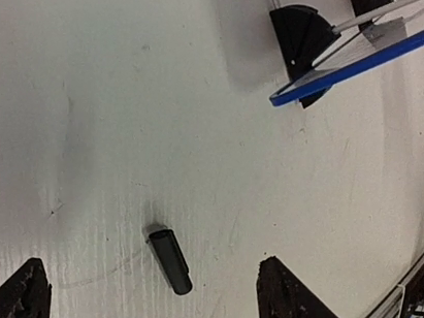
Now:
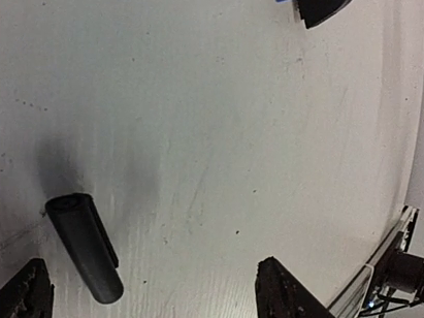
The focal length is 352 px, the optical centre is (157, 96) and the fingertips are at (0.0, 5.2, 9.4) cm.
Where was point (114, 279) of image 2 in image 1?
[186, 279]
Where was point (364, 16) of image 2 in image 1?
[359, 80]
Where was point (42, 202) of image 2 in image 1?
[146, 235]
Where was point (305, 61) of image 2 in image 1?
[307, 129]
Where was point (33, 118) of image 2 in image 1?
[141, 191]
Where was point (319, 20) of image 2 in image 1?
[313, 100]
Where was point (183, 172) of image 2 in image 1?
[224, 215]
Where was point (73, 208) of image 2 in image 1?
[164, 236]
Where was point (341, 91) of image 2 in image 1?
[343, 143]
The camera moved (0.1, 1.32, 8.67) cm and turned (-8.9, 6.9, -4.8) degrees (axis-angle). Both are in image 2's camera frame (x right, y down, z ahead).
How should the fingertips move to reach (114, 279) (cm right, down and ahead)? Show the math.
Same point in image 1: (186, 279)
Lens distortion: too large to triangulate
Depth: about 10.2 cm
Right of the camera: about -1.4 cm
Down from the camera: about 5.8 cm
Offset = (right, down, depth) - fingertips = (-1.4, 5.8, 10.2) - (0.0, 5.2, 9.4) = (-1.4, 0.6, 0.8) cm
Between the fingers? yes
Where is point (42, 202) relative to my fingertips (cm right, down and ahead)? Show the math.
Same point in image 1: (146, 235)
Lens distortion: too large to triangulate
Depth: about 9.5 cm
Right of the camera: about -3.3 cm
Down from the camera: about 3.1 cm
Offset = (right, down, depth) - fingertips = (-3.3, 3.1, 9.5) - (0.0, 5.2, 9.4) = (-3.3, -2.1, 0.1) cm
Between the fingers? no
